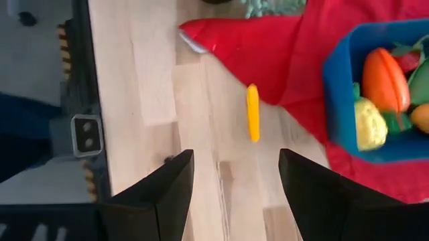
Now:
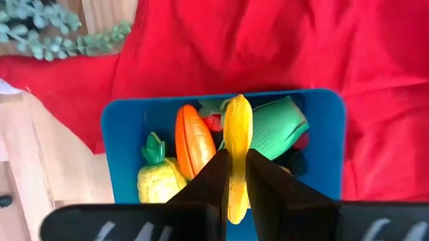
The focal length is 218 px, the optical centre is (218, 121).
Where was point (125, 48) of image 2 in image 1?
[308, 9]
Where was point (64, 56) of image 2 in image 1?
[261, 15]
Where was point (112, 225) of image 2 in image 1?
on the gripper
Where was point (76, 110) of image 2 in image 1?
[256, 66]
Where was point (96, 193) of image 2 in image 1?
[268, 150]
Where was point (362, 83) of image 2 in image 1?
out of view
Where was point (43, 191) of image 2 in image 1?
[210, 153]
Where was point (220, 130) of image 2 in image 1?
[411, 68]
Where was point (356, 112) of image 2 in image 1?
out of view
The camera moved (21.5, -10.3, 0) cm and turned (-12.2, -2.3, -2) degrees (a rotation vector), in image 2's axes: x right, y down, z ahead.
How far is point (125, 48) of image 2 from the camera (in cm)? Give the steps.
Match in image 1: (308, 9)
Lens distortion: small
Without the rotation = (308, 9) rotated by (12.2, 2.3, 2) degrees = (338, -57)
Parallax in x = 338 - 125 = 213 px
Pixels from centre = 338 - 218 = 120 px
Depth = (focal length * move right - pixels from centre * move ahead) / parallax = (218 * 21.5 - 120 * 0) / 213 = (4687 - 0) / 213 = 4687 / 213 = 22.0 cm
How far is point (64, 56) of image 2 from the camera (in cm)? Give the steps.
Match in image 1: (261, 15)
Lens distortion: small
Without the rotation = (261, 15) rotated by (12.2, 2.3, 2) degrees = (282, -50)
Parallax in x = 282 - 64 = 218 px
Pixels from centre = 282 - 218 = 64 px
Depth = (focal length * move right - pixels from centre * move ahead) / parallax = (218 * 21.5 - 64 * 0) / 218 = (4687 - 0) / 218 = 4687 / 218 = 21.5 cm
